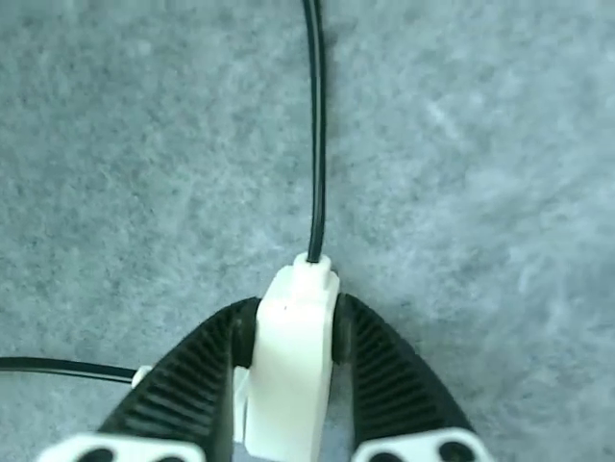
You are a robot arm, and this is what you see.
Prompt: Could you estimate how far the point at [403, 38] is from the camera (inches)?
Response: 4.1 inches.

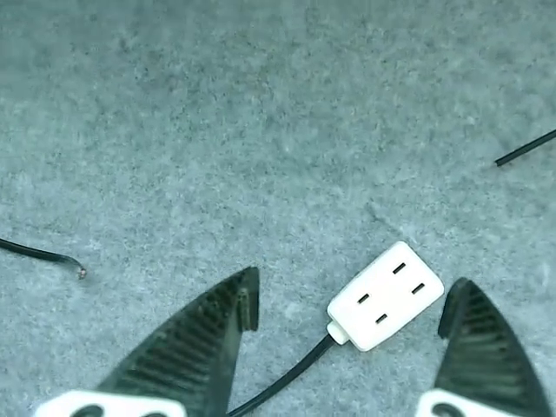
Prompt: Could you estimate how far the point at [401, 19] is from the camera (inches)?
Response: 8.1 inches.

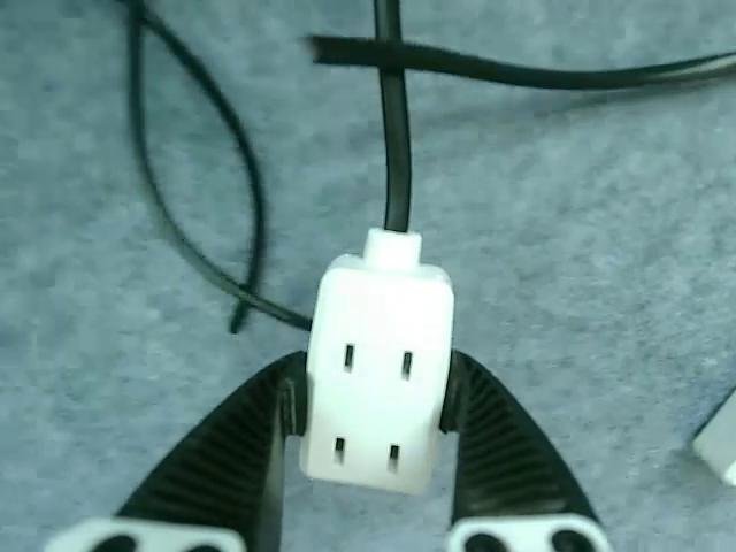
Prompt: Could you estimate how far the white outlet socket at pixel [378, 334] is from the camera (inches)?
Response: 4.3 inches.

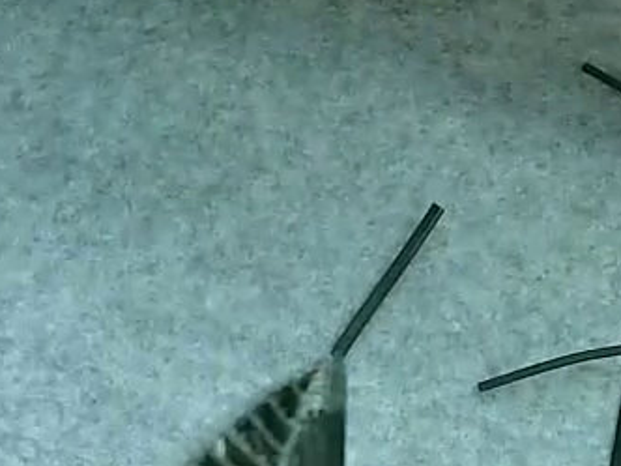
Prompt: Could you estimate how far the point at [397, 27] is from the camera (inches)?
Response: 14.3 inches.

